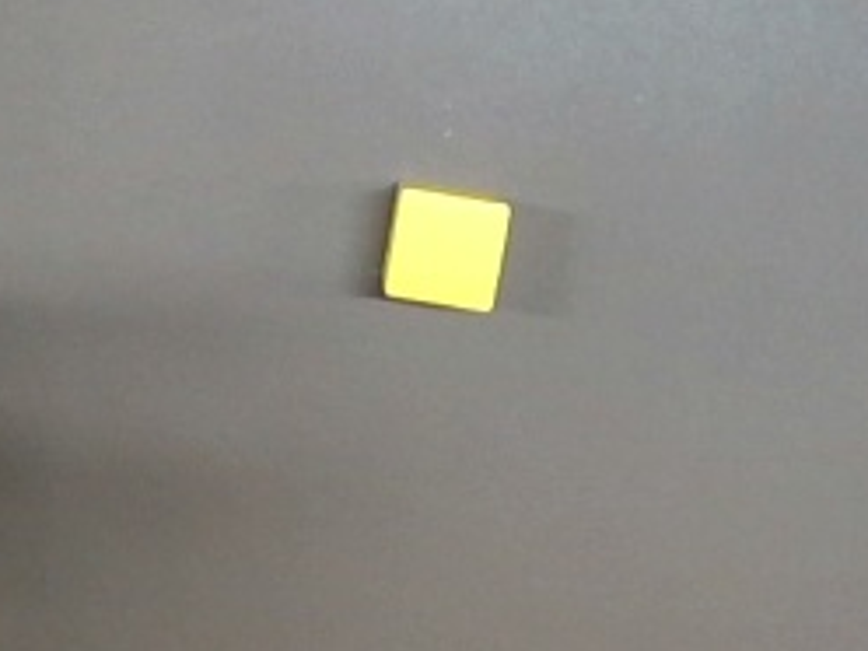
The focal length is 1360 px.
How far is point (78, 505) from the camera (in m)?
0.691
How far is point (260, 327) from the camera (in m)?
0.671
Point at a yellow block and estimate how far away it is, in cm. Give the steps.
Pixel: (446, 239)
Edge pixels: (389, 239), (503, 258)
Size in pixels = √((503 - 389)² + (258 - 239)²) = 116 px
Actual size ≈ 5.2 cm
Depth = focal length × actual size / size in pixels = 1360 × 5.2 / 116 = 61.0 cm
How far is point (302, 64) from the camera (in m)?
0.648
